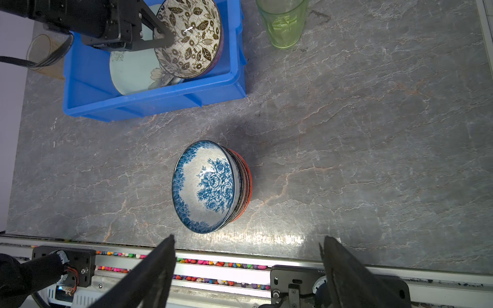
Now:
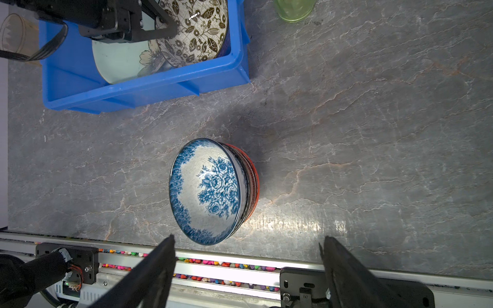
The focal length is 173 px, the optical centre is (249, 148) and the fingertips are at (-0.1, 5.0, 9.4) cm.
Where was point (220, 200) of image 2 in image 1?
[217, 197]
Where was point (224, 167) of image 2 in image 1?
[221, 168]
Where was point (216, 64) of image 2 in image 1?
[217, 80]
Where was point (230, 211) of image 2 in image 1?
[226, 206]
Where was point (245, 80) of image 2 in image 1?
[242, 95]
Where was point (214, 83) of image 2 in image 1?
[214, 96]
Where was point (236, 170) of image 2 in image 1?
[233, 169]
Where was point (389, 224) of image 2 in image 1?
[367, 222]
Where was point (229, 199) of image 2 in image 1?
[225, 196]
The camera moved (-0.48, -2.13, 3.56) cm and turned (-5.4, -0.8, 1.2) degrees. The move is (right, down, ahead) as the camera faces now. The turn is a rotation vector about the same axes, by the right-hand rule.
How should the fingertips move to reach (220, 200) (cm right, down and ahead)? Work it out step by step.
In image 1: (217, 197)
Lens distortion: small
With the camera's turn undone = (217, 197) rotated by (5.4, 0.8, -1.2) degrees = (221, 180)
Shift in y = 180 - 200 = -20 px
Pixels from centre = 180 - 148 = 32 px
Depth = (focal length * move down - pixels from centre * move ahead) / shift = (173 * (-2.13) - 32 * 3.56) / (-20) = (-368.49 - 113.92) / (-20) = -482.41 / (-20) = 24.1 cm
Right of the camera ≈ -4.0 cm
Down from the camera ≈ 6.7 cm
From the fingertips = (right, down, depth) - fingertips = (-4.0, 6.7, 24.1) - (-0.1, 5.0, 9.4) = (-3.9, 1.7, 14.7) cm
Is that point where the fingertips would close? no
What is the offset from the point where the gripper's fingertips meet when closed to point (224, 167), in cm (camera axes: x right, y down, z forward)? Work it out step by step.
In image 1: (221, 168)
Lens distortion: small
With the camera's turn undone = (221, 168) rotated by (5.4, 0.8, -1.2) degrees = (224, 152)
Shift in y = 152 - 167 = -15 px
Pixels from centre = 152 - 148 = 4 px
Depth = (focal length * move down - pixels from centre * move ahead) / shift = (173 * (-2.13) - 4 * 3.56) / (-15) = (-368.49 - 14.24) / (-15) = -382.73 / (-15) = 25.5 cm
Right of the camera ≈ -3.7 cm
Down from the camera ≈ 2.6 cm
From the fingertips = (right, down, depth) - fingertips = (-3.7, 2.6, 25.5) - (-0.1, 5.0, 9.4) = (-3.6, -2.4, 16.1) cm
Is that point where the fingertips would close? no
